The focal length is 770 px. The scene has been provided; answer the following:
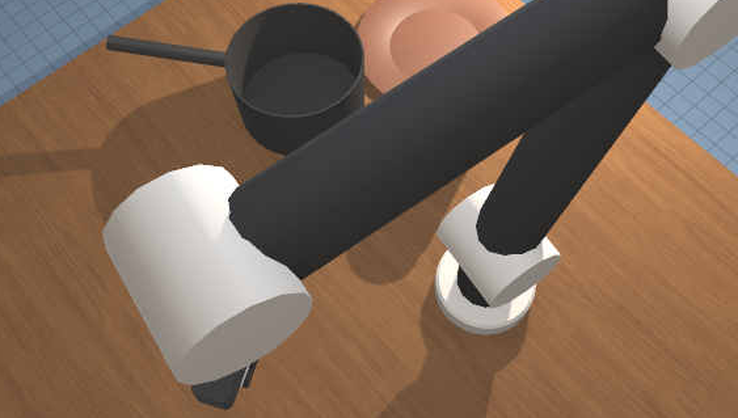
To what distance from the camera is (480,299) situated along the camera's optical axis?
1.00 m

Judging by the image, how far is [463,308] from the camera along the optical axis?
1.02 m

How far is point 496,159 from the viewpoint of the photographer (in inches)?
45.75

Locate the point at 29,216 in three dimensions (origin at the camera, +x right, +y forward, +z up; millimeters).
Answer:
(-500, 1135, -12)

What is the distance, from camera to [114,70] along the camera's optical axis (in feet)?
4.09

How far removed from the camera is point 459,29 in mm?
1263

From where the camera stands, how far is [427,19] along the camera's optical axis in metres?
1.27

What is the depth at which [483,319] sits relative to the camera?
3.341ft

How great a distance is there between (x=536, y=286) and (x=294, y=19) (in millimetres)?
536

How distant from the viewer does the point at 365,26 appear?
1258mm

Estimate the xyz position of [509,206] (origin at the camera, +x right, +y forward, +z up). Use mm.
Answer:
(149, 821, 3)

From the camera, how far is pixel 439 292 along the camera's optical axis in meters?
1.04

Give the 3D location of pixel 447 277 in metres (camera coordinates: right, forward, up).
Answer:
(0.106, 1.045, -0.092)

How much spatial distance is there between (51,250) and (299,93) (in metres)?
0.44

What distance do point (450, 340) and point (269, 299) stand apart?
604 mm

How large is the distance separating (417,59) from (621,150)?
0.34 meters
